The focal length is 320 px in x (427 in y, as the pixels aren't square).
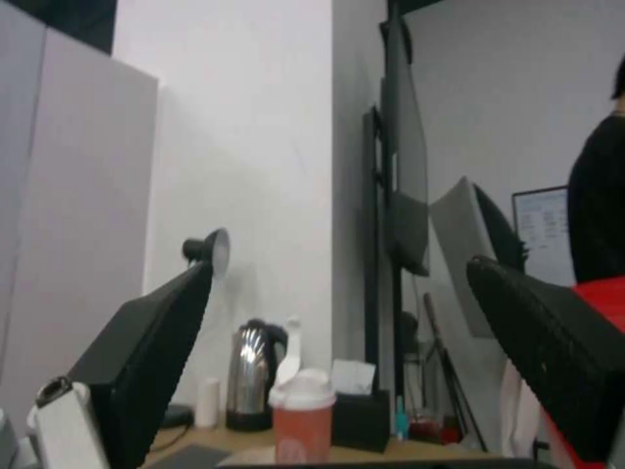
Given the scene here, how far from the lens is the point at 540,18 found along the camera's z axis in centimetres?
268.1

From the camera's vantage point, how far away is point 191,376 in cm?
115.6

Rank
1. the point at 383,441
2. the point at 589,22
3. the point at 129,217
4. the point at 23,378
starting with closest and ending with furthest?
the point at 383,441
the point at 23,378
the point at 129,217
the point at 589,22

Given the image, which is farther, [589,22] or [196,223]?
[589,22]

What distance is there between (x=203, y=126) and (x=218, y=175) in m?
0.186

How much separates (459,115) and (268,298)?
2.545 metres

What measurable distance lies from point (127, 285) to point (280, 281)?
662 mm

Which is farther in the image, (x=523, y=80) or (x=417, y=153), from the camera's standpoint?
(x=523, y=80)

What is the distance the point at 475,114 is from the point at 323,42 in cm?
224.6

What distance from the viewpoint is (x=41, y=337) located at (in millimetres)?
1053

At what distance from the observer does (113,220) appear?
1229 millimetres

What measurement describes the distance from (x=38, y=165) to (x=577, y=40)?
356.8 centimetres

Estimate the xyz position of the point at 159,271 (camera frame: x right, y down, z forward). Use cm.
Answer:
(-61.9, 10.5, 127.1)

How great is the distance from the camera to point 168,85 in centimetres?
138.5

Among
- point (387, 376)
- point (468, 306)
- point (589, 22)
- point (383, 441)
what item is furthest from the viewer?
point (589, 22)

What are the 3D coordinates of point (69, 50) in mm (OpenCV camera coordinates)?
(-902, -518, 1160)

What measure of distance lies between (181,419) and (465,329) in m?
2.603

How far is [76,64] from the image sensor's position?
1172mm

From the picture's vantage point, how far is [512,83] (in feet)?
8.913

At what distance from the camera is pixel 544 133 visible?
8.410ft

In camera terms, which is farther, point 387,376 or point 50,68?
point 387,376

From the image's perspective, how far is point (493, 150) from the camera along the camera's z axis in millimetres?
2717

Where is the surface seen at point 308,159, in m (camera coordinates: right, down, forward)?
(-0.017, -0.193, 1.066)
